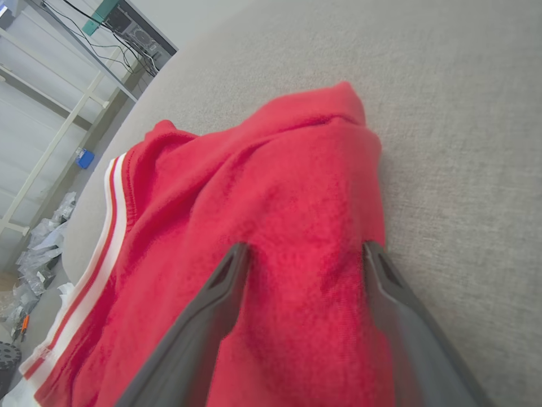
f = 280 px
Looking through the camera, the point at (x=451, y=324) is about 3.2 inches away.
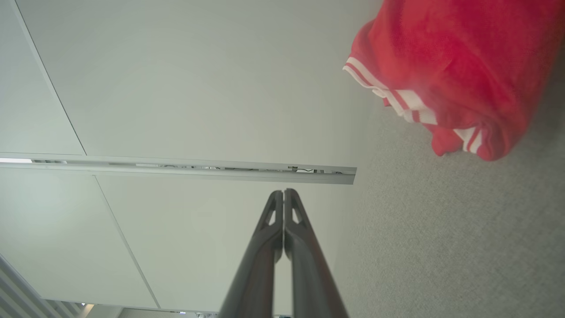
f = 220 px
Looking through the camera, the point at (x=147, y=283) is about 40.5 inches away.
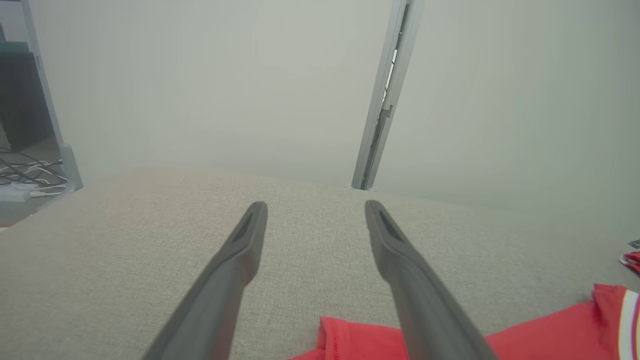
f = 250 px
Looking through the camera, the point at (x=165, y=134) is about 28.9 inches away.
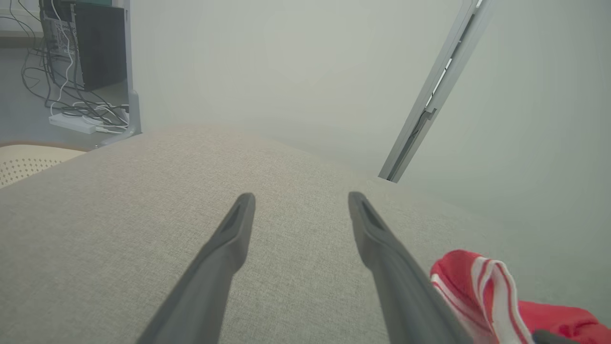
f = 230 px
Looking through the camera, the point at (x=324, y=210) is about 12.4 inches away.
